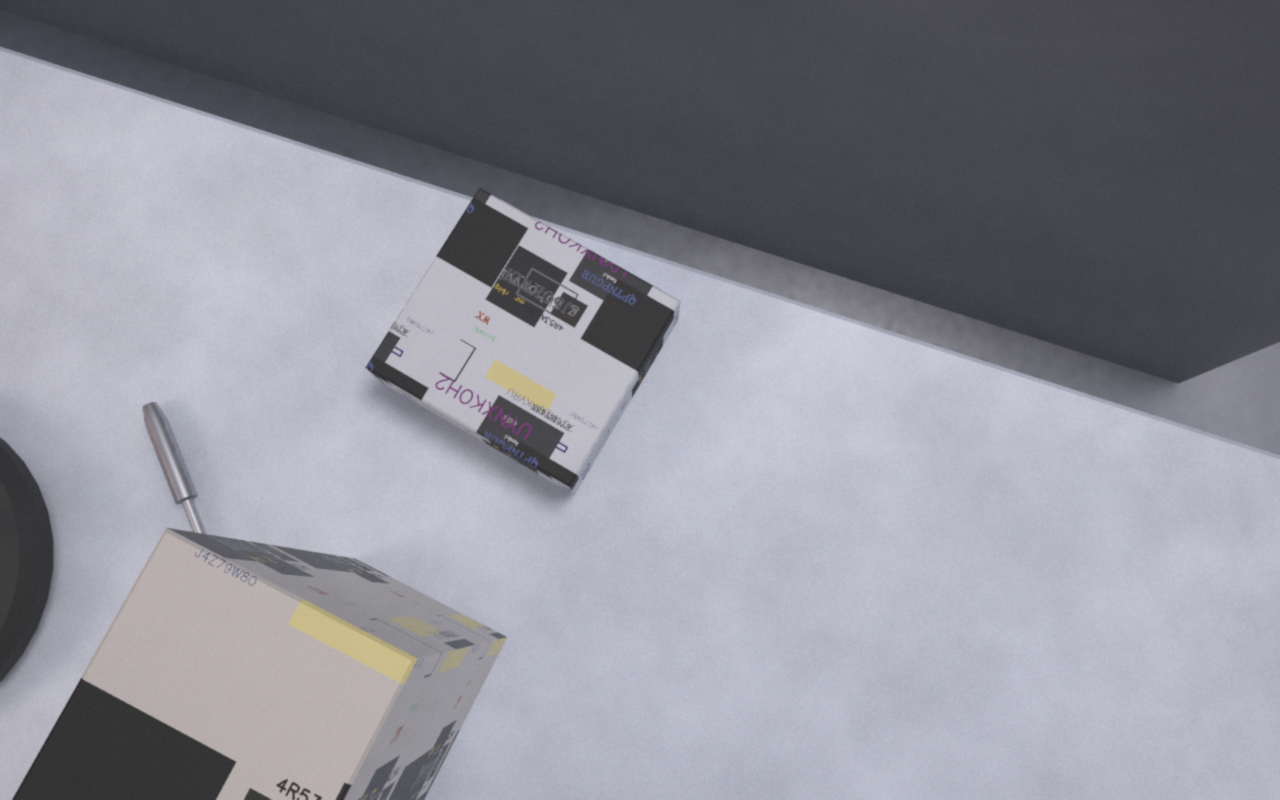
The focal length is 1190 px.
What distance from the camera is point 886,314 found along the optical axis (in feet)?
3.933

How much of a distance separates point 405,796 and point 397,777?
0.042 m

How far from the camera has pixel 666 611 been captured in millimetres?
410

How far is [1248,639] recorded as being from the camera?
40.9cm

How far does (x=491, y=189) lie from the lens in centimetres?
122.1

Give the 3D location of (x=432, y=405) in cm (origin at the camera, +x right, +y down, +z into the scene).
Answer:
(-6.9, 0.2, 39.3)

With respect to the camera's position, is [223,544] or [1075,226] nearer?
[223,544]

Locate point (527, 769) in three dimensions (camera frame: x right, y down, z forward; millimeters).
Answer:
(-38, 125, 401)

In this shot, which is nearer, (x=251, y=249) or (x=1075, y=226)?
(x=251, y=249)

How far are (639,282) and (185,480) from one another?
0.171m

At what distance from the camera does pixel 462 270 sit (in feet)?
1.313

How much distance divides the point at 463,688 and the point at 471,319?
121mm

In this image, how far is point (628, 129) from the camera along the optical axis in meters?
1.012

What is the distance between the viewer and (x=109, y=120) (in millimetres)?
441

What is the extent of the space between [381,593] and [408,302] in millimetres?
106

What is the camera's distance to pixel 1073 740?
40.3 centimetres
